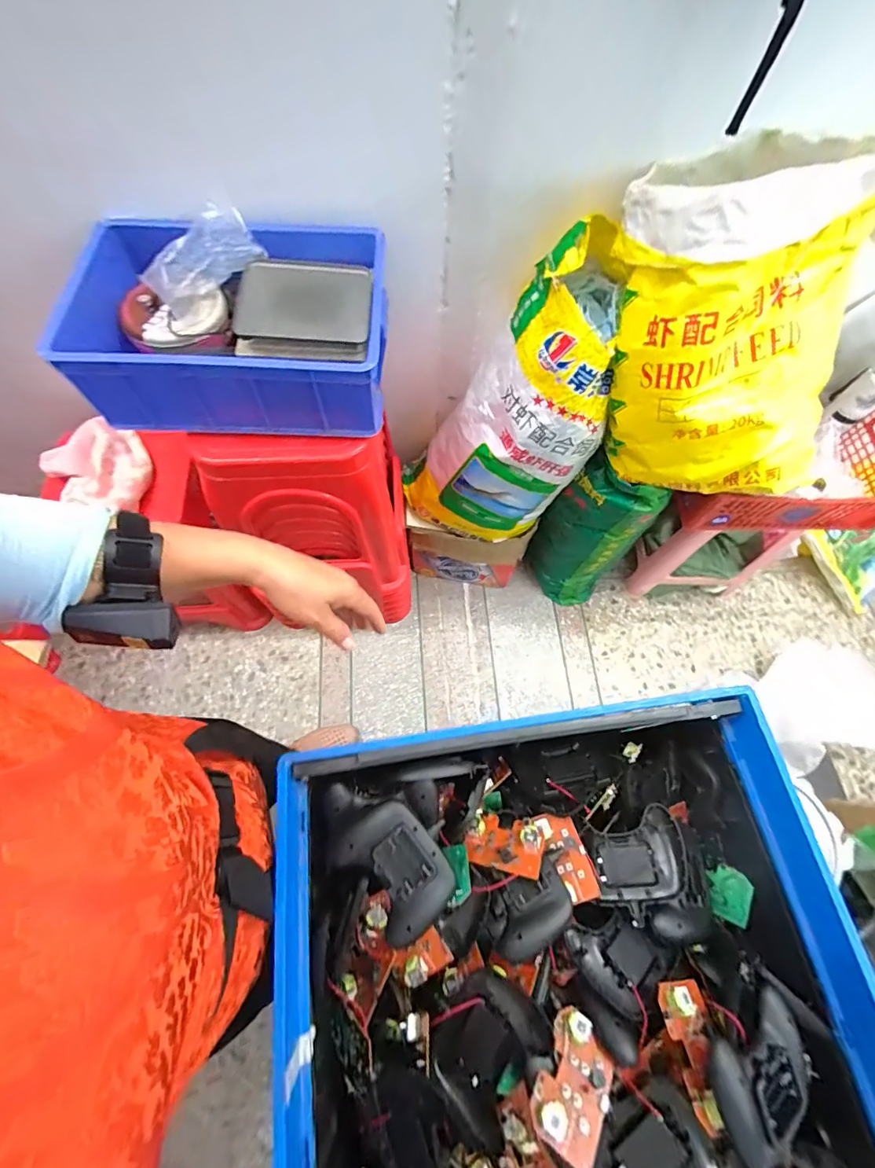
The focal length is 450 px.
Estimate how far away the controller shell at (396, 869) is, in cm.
45.2
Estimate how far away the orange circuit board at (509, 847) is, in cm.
50.5
